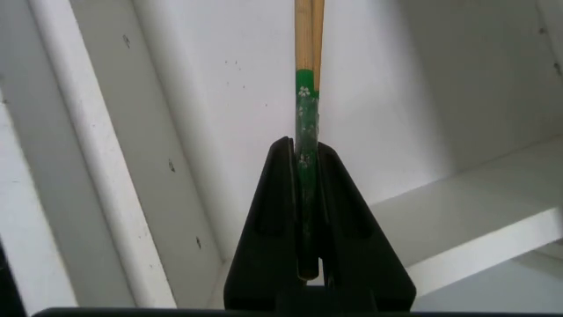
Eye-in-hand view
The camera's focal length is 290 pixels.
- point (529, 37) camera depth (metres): 0.313
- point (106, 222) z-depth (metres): 0.138
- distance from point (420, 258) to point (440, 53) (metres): 0.243
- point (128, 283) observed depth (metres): 0.139
